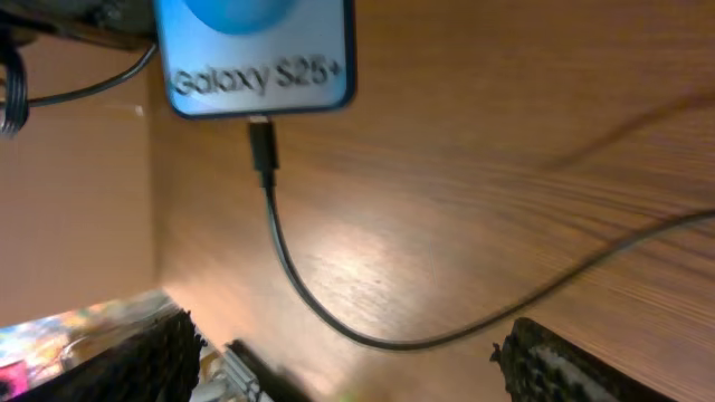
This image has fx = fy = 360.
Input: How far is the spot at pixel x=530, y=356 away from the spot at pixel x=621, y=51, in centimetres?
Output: They're about 20.2 centimetres apart.
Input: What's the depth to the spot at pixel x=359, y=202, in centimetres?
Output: The depth is 35.7 centimetres.
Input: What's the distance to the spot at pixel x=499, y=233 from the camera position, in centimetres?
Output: Roughly 26.3 centimetres.
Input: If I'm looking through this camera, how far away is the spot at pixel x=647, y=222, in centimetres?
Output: I'd say 20.3 centimetres.
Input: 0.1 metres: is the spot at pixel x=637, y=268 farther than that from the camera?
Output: Yes
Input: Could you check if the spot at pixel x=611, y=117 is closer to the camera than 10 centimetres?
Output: No
